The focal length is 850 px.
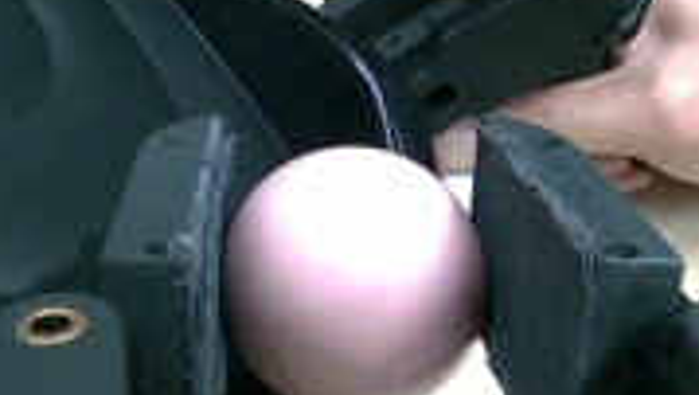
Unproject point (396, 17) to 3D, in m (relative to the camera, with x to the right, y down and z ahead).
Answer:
(0.013, -0.053, 0.246)

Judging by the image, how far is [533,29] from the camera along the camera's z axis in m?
0.212

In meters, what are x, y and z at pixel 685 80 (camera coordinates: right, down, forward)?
(0.090, -0.032, 0.236)

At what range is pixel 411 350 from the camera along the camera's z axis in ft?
0.294

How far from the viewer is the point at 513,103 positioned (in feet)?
0.784

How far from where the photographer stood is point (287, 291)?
89mm

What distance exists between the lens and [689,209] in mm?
306

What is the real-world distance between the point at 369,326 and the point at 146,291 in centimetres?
2.5

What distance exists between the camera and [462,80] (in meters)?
0.218

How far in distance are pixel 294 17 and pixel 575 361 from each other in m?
0.106

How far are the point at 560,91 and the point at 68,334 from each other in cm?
19.3

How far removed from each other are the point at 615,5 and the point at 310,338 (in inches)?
6.02

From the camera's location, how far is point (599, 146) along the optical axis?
24.4 cm

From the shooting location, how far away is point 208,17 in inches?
6.93

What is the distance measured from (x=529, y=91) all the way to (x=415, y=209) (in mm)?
155

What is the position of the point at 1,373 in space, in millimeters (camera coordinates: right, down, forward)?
(-26, 13, 63)

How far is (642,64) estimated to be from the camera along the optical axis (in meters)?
0.240
